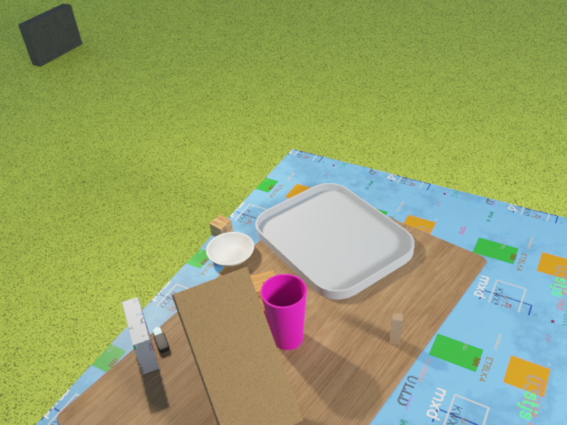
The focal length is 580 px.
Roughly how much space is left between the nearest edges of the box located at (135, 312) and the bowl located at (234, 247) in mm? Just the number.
165
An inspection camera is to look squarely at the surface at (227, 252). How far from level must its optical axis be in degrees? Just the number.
89
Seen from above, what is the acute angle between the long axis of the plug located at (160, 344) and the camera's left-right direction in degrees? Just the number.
65
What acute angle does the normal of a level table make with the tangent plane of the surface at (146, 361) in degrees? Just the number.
0
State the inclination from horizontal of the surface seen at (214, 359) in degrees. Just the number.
45
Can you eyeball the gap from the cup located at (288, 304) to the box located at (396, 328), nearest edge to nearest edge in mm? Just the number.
134
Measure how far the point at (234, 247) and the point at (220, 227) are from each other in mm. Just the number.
49
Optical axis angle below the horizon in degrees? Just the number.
39
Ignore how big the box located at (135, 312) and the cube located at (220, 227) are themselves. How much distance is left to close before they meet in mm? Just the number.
238
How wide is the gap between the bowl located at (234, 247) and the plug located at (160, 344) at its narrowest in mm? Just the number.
160
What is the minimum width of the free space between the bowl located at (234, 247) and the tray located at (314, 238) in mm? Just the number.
24
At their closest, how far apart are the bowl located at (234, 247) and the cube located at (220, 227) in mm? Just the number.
6
